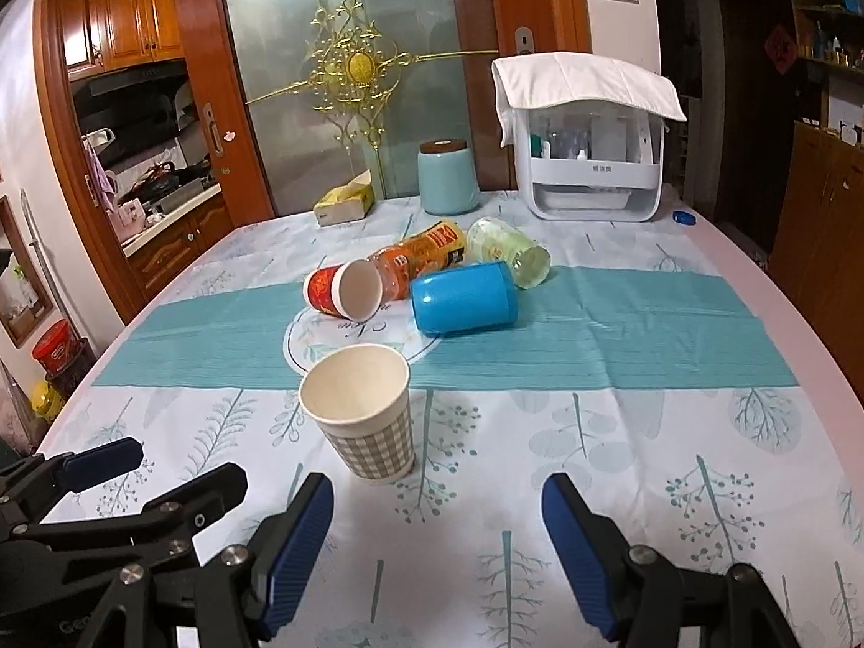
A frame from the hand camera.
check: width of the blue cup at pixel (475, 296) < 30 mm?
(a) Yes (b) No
(b) No
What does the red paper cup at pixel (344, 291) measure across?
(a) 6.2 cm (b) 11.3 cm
(a) 6.2 cm
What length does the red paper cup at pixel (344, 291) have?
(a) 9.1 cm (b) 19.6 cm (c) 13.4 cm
(a) 9.1 cm
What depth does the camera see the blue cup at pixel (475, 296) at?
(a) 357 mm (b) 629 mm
(a) 357 mm
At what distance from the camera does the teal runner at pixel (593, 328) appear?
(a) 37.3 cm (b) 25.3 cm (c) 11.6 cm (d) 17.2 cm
(a) 37.3 cm
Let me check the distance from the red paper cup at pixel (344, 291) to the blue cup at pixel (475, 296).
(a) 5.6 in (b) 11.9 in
(a) 5.6 in
